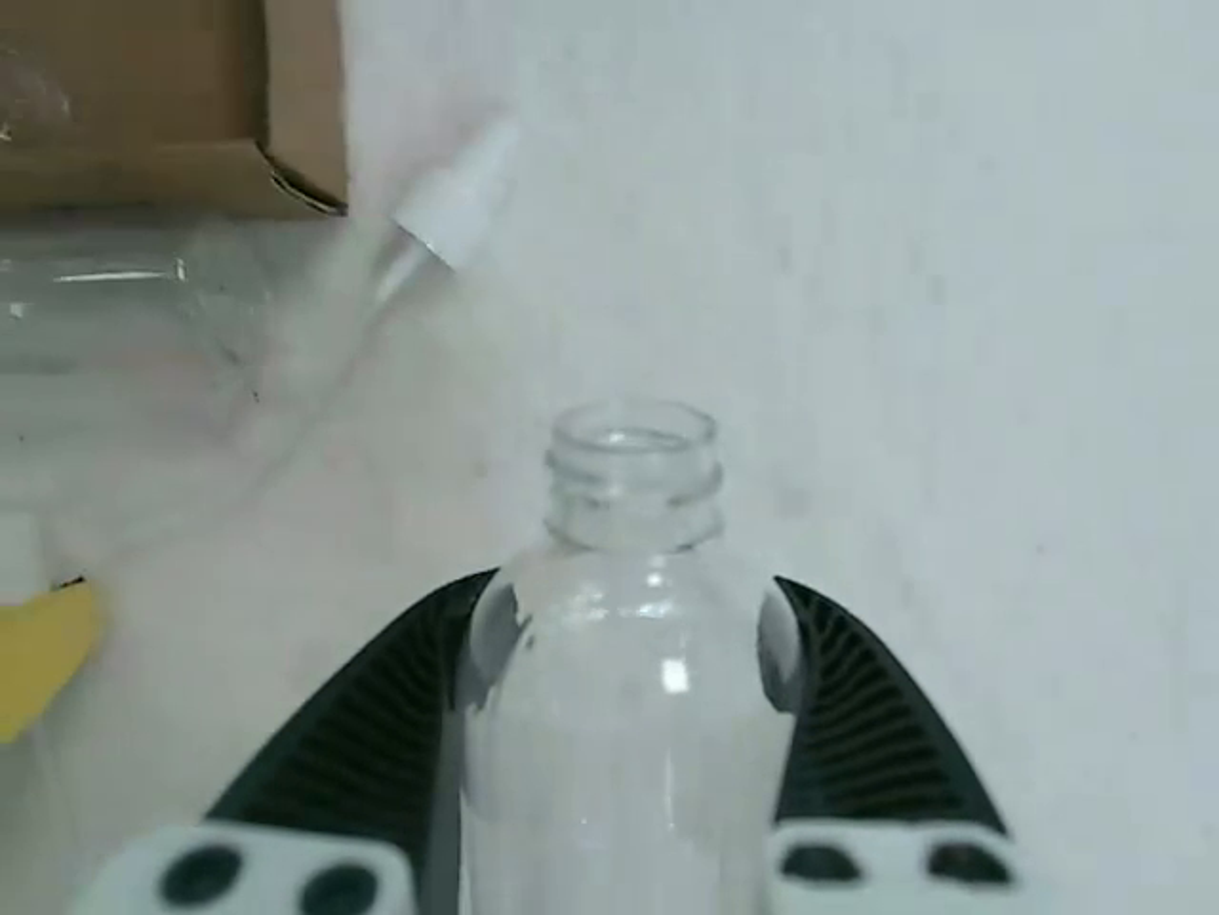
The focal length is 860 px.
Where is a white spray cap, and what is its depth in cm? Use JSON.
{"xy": [450, 208], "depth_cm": 21.5}
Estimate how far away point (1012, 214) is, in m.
0.224
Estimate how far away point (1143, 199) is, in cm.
22.3
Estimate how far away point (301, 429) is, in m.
0.228
